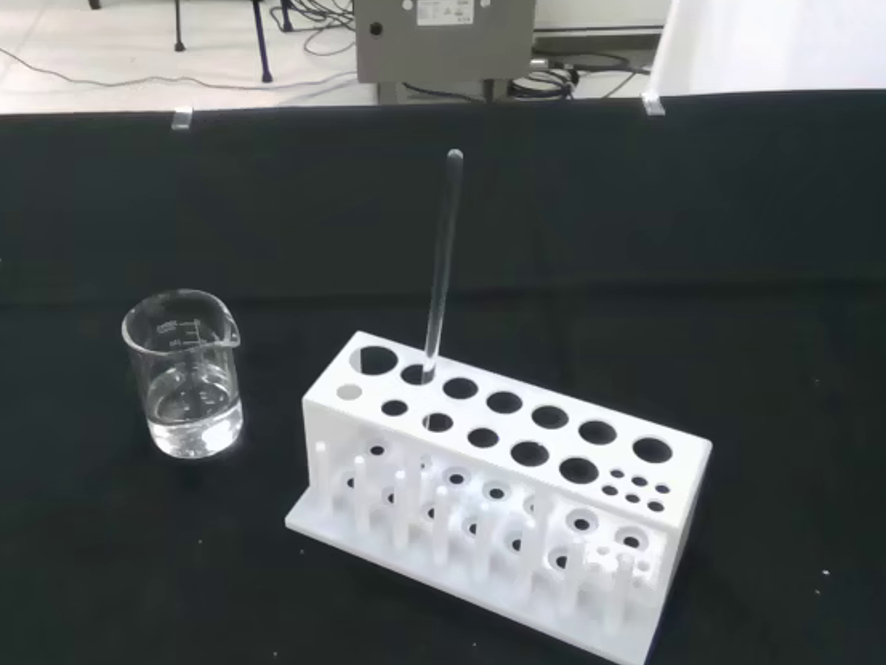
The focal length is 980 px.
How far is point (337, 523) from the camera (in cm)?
61.7
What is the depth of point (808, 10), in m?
1.452
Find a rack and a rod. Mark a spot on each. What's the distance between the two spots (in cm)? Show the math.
Rack: pixel (510, 500), depth ≈ 55.2 cm
Rod: pixel (441, 260), depth ≈ 53.5 cm
Gap in the image plane ≈ 14.0 cm
Depth gap = 55.2 - 53.5 = 1.7 cm
Distance = √(gap in the image plane² + depth gap²) = √(14.0² + 1.7²) = 14.1 cm
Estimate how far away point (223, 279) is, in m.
0.824
